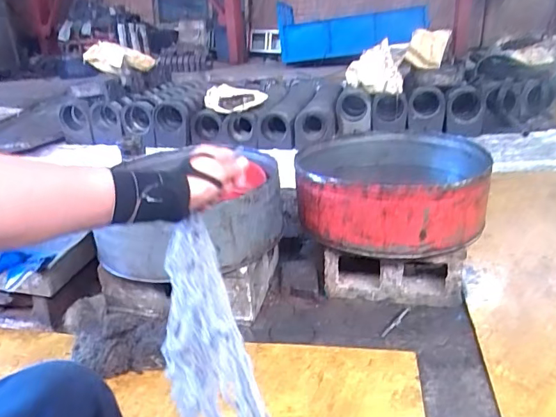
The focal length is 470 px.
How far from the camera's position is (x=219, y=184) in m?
0.526

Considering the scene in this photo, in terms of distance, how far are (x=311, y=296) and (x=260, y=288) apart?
0.151 m

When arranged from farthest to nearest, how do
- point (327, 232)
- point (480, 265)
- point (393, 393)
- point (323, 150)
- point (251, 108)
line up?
point (251, 108), point (323, 150), point (480, 265), point (327, 232), point (393, 393)

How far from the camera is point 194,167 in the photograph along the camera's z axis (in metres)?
0.521

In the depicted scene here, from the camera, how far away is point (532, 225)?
5.324ft

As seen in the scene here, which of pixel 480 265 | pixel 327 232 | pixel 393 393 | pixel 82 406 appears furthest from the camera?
pixel 480 265

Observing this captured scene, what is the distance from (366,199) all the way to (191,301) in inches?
28.03

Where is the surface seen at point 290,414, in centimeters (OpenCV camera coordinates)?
(2.6, 44.4, 100.2)

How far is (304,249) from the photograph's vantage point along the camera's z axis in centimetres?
160.9

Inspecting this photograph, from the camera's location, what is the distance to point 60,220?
1.360 ft

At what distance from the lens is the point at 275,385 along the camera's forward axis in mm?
1069

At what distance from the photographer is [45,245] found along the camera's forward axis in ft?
4.201

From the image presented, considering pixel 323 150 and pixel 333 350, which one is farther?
pixel 323 150

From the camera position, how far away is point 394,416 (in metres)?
0.968

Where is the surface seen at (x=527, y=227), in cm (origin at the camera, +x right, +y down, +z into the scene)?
(86.4, 6.5, 161.1)

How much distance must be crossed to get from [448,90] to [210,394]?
2623mm

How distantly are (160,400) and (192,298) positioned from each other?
65.1cm

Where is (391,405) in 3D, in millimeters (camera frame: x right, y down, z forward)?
(243, 421, 997)

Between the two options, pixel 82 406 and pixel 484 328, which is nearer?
pixel 82 406

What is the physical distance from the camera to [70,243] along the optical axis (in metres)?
1.296

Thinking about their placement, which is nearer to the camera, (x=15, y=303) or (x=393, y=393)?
(x=393, y=393)

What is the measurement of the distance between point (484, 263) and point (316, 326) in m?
0.584

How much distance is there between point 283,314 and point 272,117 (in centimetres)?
167.7
